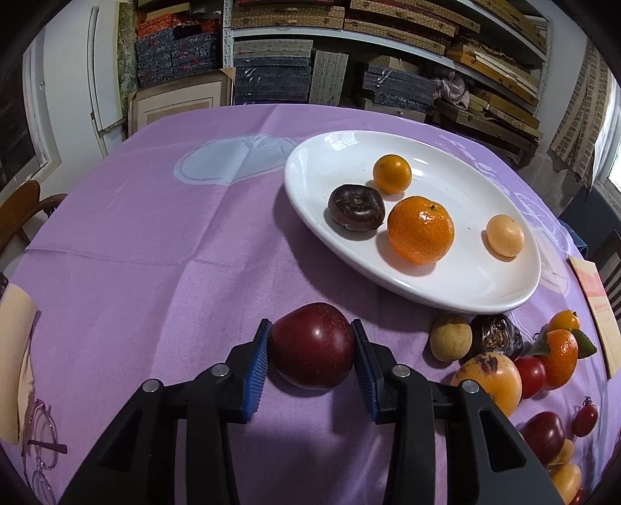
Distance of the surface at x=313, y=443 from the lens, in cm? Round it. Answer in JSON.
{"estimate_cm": 9}
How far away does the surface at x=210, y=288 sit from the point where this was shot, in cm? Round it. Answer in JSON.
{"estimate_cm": 14}
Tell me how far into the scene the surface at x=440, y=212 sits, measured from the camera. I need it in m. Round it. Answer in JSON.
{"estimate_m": 0.14}
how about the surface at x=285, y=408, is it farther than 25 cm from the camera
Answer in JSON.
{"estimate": false}
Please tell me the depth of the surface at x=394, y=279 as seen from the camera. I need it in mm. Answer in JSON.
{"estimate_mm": 114}
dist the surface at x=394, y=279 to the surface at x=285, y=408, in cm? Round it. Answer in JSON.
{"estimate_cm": 8}
